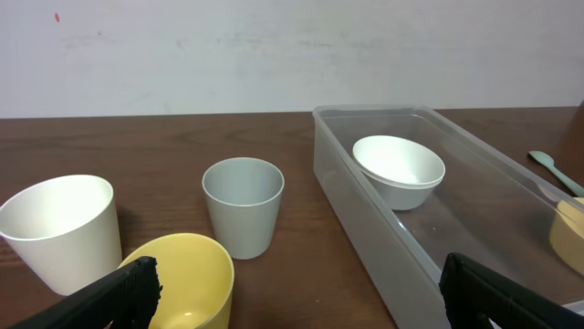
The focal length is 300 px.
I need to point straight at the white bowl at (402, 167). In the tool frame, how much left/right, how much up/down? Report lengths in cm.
To line the gripper up with the white bowl at (402, 167) in its own frame, it should move 15.4 cm right and 11.5 cm down.
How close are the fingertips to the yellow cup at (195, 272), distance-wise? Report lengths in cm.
The distance separating the yellow cup at (195, 272) from the fingertips is 16.6 cm.
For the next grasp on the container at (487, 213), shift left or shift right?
Aligning the TCP with the container at (487, 213) requires a shift to the right.
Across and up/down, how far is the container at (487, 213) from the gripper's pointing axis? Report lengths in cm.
In the tool frame, pointing the fingers straight at the container at (487, 213) calls for a shift of 22.8 cm right and 13.1 cm down.
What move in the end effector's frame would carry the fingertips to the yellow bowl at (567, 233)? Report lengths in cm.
The fingertips will meet the yellow bowl at (567, 233) after a gripper-frame move of 25.0 cm right, 10.2 cm down and 14.3 cm forward.
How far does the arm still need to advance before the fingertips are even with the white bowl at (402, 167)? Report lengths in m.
In the pointing direction, the distance still to close between the jaws and the white bowl at (402, 167) is 0.304 m.
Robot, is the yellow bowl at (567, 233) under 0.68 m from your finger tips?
yes
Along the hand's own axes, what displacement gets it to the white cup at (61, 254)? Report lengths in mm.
The fingertips will meet the white cup at (61, 254) after a gripper-frame move of 175 mm left, 85 mm down and 97 mm forward.
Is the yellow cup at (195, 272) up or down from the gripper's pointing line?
To aim directly at the yellow cup at (195, 272), the end effector must shift, in its own frame, down.
